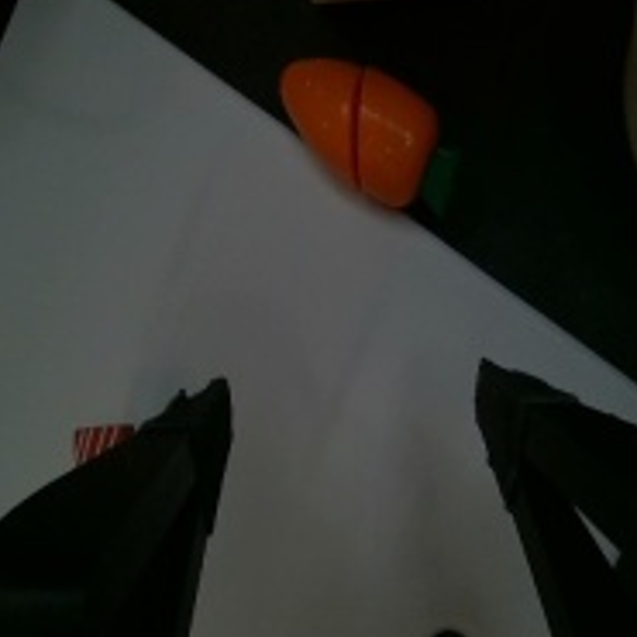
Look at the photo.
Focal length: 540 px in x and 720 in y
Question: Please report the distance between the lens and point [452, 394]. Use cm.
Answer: Approx. 23.0 centimetres

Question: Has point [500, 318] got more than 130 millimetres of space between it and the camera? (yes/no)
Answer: Yes

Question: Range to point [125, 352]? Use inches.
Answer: Approx. 11.4 inches

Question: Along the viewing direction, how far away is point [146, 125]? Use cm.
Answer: Approx. 30.1 centimetres

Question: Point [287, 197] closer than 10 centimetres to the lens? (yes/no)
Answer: No

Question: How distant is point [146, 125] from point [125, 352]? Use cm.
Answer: Approx. 9.5 centimetres

